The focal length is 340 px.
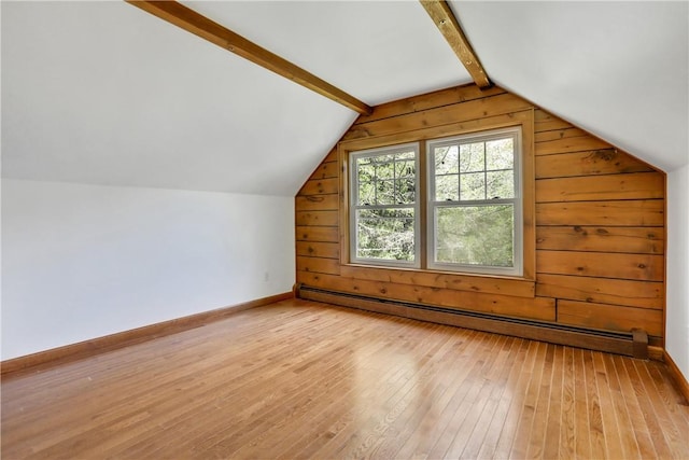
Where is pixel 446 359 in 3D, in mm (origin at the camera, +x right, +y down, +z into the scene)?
(795, 1009, 2621)

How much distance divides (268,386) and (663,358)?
9.62ft

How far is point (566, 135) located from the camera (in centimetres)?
291

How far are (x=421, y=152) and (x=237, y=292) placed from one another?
2744 millimetres

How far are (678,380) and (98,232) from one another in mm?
4477

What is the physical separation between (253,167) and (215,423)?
2.71 m

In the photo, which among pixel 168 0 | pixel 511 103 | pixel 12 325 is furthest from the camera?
pixel 511 103

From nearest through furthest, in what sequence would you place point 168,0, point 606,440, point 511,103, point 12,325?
point 606,440 → point 168,0 → point 12,325 → point 511,103

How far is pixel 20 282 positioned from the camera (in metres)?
2.54

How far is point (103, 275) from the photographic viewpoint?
2.98 m

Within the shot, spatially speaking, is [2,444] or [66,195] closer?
[2,444]

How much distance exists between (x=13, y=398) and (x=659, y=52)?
3.78 metres

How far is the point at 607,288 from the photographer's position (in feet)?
9.12

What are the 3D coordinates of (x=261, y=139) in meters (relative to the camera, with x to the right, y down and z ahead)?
(-0.88, -0.95, 3.54)

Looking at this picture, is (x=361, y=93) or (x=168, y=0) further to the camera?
(x=361, y=93)

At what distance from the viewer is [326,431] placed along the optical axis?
1736 millimetres

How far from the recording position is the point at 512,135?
3227 mm

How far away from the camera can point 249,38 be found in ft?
7.86

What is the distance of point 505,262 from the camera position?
329cm

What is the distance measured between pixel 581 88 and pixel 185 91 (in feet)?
8.90

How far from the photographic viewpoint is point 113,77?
2.22 meters

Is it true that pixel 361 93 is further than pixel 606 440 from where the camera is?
Yes

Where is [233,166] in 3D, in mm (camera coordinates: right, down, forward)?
(-1216, -693, 3662)
